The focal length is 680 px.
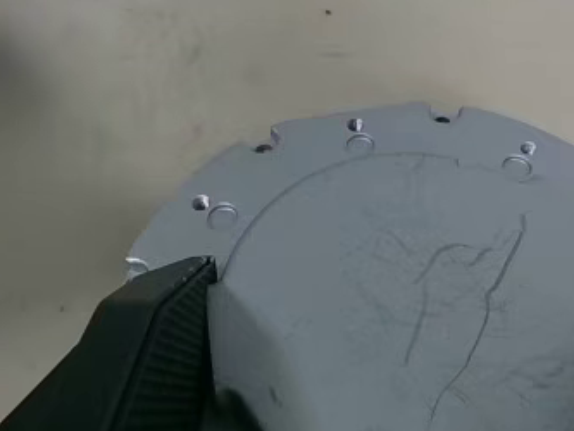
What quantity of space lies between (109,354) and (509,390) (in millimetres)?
47

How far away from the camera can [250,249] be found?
9.8 cm

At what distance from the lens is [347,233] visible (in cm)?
9.6

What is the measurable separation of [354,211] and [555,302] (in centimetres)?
3.0

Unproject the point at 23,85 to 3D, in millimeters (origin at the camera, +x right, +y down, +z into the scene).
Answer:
(-58, -29, 154)

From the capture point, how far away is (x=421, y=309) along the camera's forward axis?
0.088 metres

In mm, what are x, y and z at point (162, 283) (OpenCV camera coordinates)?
(-15, 8, 85)

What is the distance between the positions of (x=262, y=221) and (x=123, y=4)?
0.088 m

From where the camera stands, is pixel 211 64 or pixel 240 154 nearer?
pixel 240 154

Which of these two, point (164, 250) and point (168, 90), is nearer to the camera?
point (164, 250)

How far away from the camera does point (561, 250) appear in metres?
0.093

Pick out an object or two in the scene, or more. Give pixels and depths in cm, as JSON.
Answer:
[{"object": "lid", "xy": [409, 324], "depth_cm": 8.7}]

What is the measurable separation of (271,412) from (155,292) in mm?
21

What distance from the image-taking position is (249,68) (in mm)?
152

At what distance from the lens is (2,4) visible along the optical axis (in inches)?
6.49

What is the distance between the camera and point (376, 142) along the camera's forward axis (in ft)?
0.347

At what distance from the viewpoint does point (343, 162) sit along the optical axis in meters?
0.104
